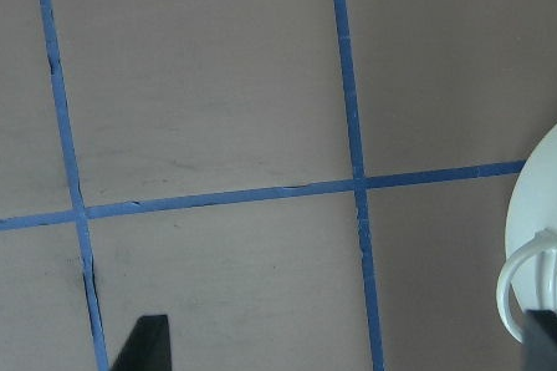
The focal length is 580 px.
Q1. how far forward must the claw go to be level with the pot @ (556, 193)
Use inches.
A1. 8.5 inches ahead.

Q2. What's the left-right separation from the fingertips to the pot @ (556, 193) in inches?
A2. Just about 6.2 inches to the right.

